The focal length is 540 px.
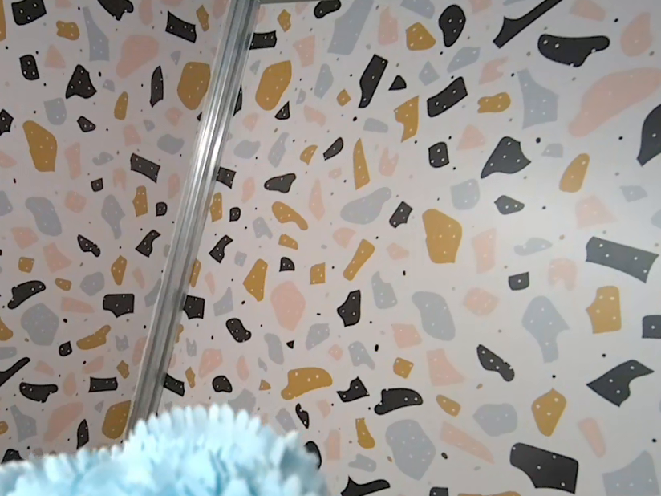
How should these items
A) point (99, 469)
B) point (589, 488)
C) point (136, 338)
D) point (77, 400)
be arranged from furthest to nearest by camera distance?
point (136, 338) > point (77, 400) > point (589, 488) > point (99, 469)

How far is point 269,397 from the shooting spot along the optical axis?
0.729 metres

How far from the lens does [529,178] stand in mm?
633

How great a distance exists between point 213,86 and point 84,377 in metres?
0.453

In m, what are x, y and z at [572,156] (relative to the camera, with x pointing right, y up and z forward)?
(0.217, 0.075, 0.619)

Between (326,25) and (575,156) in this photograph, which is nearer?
(575,156)

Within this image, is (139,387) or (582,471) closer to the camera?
(582,471)

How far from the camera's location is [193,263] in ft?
2.736

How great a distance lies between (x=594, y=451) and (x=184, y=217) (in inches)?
22.60

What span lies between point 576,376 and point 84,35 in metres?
0.654

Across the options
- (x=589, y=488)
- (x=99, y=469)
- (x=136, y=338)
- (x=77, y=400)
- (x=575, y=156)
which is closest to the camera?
(x=99, y=469)

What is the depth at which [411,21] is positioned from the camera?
2.377 feet

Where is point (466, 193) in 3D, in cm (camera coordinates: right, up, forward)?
(13.4, 4.9, 65.8)

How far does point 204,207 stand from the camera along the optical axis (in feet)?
2.724

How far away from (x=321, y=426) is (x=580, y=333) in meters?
0.289

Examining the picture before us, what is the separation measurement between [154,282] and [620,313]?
57.9 cm

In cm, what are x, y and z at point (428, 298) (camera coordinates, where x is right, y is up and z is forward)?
(10.0, -5.7, 65.5)

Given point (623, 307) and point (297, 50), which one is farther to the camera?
point (297, 50)

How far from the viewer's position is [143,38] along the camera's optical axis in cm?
73.6

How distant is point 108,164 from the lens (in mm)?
721

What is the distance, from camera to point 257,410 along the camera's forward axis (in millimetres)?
736

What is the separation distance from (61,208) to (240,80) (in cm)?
32.6

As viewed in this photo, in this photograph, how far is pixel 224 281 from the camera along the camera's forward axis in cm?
80.0
